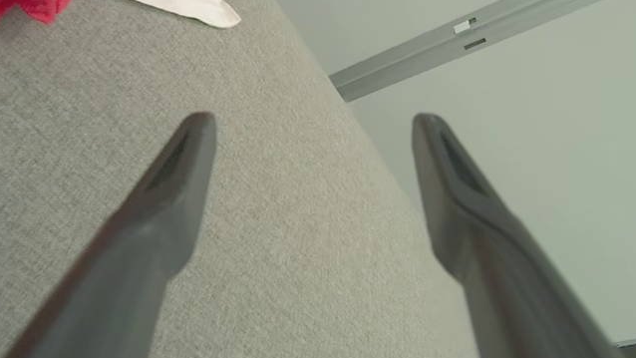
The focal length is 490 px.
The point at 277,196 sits 29.5 centimetres from the camera.
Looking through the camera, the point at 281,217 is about 29.1 centimetres away.
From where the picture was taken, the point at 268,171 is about 29.4 centimetres away.
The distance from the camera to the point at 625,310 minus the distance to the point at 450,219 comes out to 113.5 centimetres.
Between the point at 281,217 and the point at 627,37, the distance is 72.1 centimetres.
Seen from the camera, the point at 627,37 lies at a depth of 74.4 centimetres.
